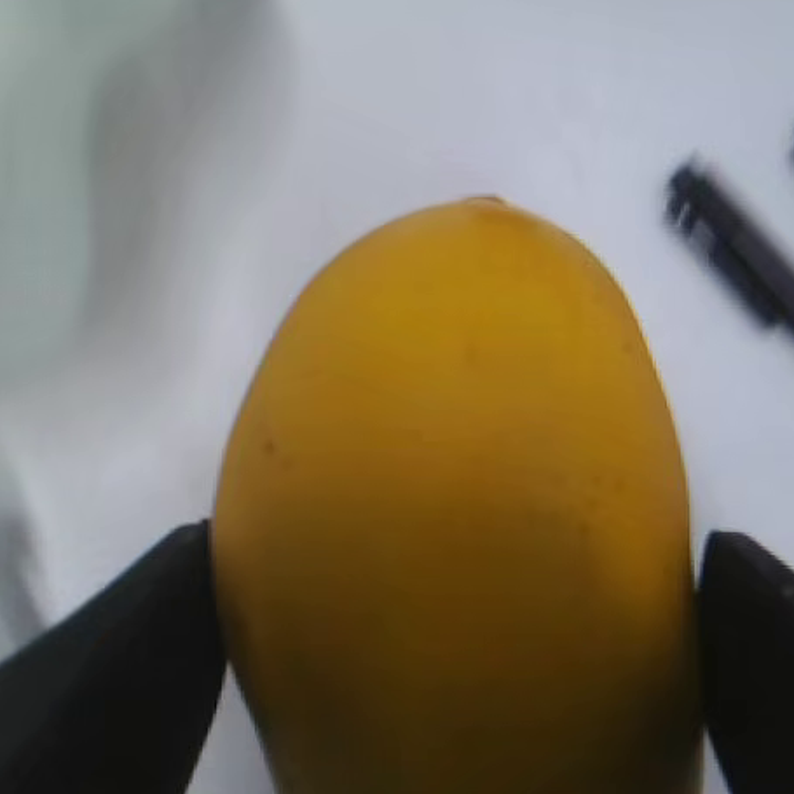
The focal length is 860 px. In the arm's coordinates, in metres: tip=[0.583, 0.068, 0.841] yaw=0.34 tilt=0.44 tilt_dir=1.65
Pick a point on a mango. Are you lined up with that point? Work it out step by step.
Mango: at (458, 499)
Going straight down, the gripper lands at: (459, 614)
Offset right in the image ≈ -0.005 m
Offset up in the image ≈ 0.019 m
Image right, in the arm's axes = (cos(yaw), sin(yaw)) = (cos(0.34), sin(0.34)) = (0.943, 0.333)
Image up, in the arm's axes = (-sin(yaw), cos(yaw)) = (-0.333, 0.943)
Move = offset right × image right + offset up × image up = -0.005 × (0.943, 0.333) + 0.019 × (-0.333, 0.943) = (-0.011, 0.016) m
Target = tip + move = (0.583, 0.068) + (-0.011, 0.016) = (0.572, 0.084) m
Length of the move = √((-0.011)² + 0.016²) = 0.019 m
Lined up (within 0.02 m)? 0.019 < 0.02, so yes
